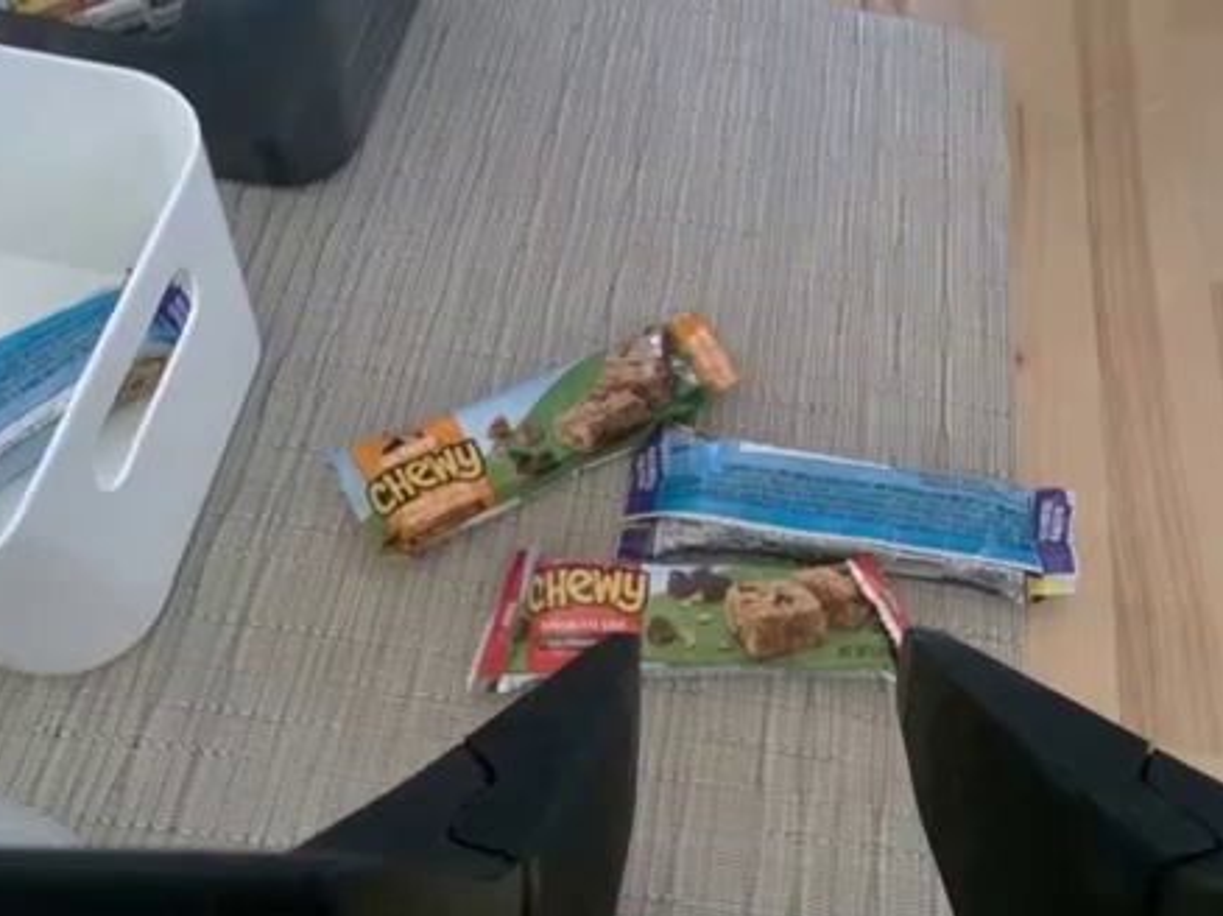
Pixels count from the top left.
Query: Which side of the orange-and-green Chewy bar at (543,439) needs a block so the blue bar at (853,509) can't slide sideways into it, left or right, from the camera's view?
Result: Right.
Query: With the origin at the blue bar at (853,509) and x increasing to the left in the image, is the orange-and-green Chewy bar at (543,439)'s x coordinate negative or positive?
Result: Positive.
